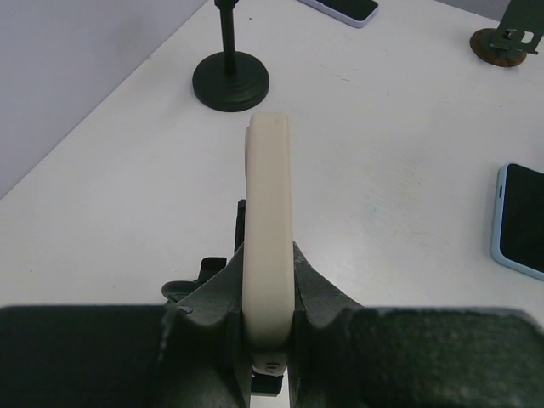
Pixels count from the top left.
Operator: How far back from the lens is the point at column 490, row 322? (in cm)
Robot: Roughly 3.3 centimetres
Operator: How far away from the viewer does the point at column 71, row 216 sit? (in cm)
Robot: Roughly 38.0 centimetres
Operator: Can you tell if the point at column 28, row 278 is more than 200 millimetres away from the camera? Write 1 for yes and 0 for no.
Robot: 1
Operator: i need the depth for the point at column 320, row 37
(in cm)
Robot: Roughly 55.2 centimetres
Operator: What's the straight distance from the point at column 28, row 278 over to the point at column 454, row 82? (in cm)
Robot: Roughly 63.4 centimetres
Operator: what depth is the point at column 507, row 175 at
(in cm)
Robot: Roughly 43.2 centimetres
